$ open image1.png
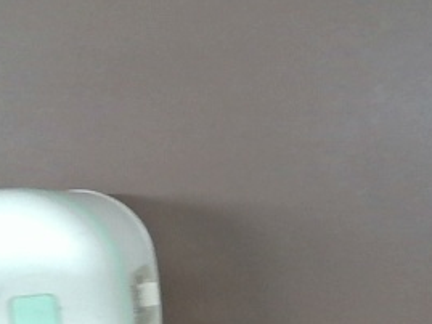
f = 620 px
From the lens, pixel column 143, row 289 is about 43.1 centimeters away.
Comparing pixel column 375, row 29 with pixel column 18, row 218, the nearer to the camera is pixel column 18, row 218.
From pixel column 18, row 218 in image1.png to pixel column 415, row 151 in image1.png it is 30.9 centimeters.
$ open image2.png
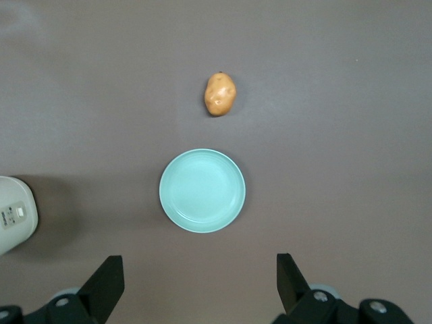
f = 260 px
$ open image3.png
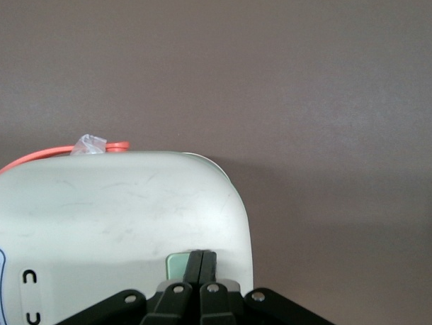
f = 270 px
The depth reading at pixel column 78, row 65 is 33.4 centimeters.
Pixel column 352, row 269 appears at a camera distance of 34.2 centimeters.
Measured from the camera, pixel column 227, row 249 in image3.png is 16.3 centimeters away.
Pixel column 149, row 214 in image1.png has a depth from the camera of 51.9 centimeters.
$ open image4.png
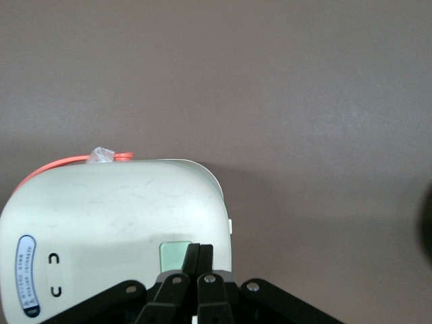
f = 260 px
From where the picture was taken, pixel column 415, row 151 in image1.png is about 49.5 centimeters away.
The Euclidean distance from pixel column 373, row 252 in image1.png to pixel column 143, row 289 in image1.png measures 19.2 centimeters.
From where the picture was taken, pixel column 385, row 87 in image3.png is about 32.8 centimeters away.
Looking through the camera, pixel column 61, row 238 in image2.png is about 62.2 centimeters away.
